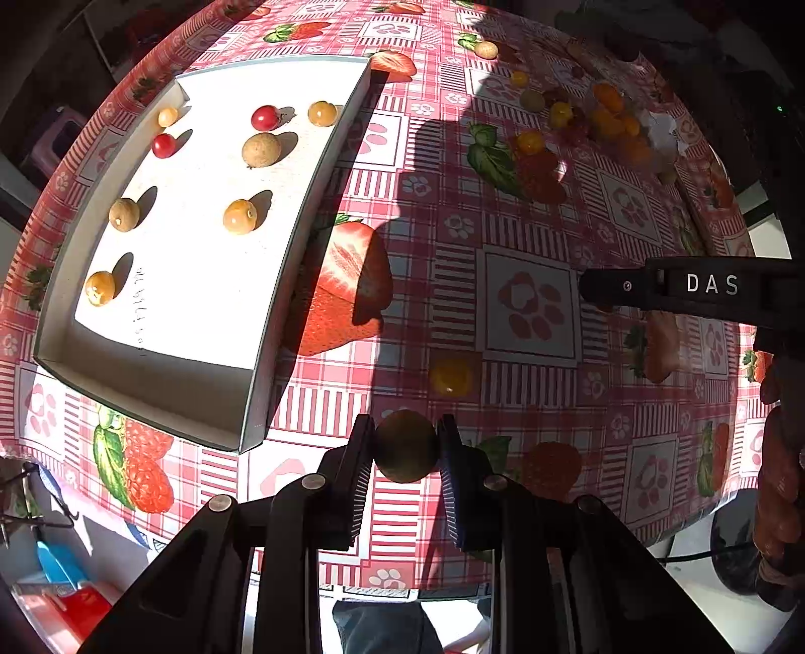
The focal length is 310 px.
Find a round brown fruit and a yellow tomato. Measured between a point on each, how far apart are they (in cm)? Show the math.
Round brown fruit: at (405, 447), depth ~ 10.6 cm
Yellow tomato: at (450, 376), depth ~ 15.2 cm
Difference across the image ~ 3.0 cm
Depth difference = 15.2 - 10.6 = 4.6 cm
Total distance = sqrt(difference across the image**2 + depth difference**2) = sqrt(3.0**2 + 4.6**2) = 5.5 cm
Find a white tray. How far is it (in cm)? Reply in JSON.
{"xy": [262, 346], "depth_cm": 12.6}
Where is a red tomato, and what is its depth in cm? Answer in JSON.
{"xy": [264, 117], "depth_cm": 16.6}
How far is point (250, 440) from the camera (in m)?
0.12
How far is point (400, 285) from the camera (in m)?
0.17
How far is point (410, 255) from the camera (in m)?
0.18
